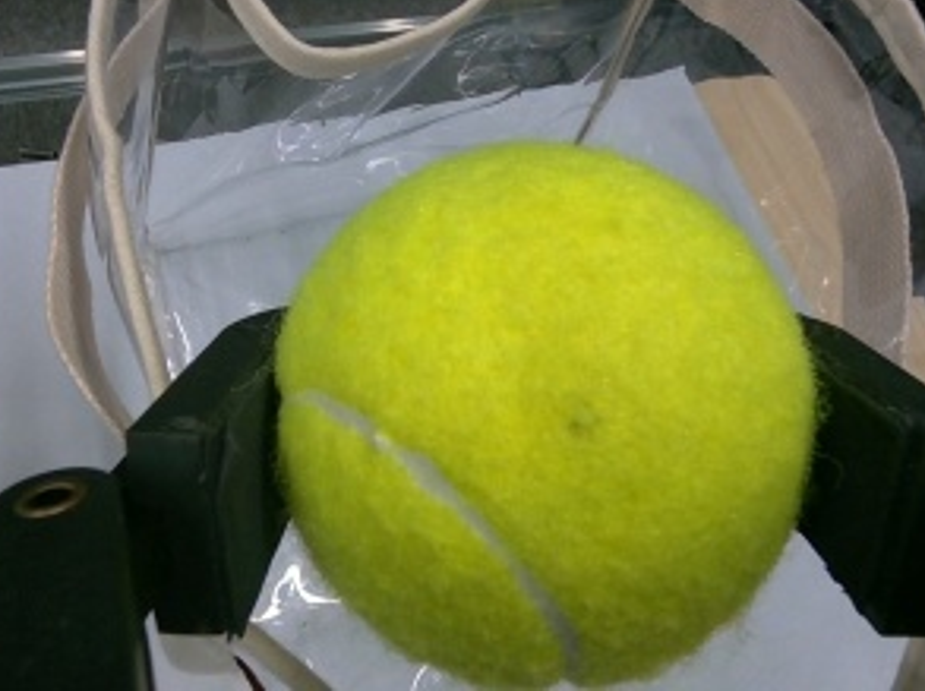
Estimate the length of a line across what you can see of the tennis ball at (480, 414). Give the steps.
Actual span ≈ 5.9 cm
Opposite edges: (282, 414), (812, 414)
Span in pixels = 812 − 282 = 530 px
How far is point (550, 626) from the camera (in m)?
0.066
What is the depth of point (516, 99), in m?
0.419
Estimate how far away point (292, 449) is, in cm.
7.7
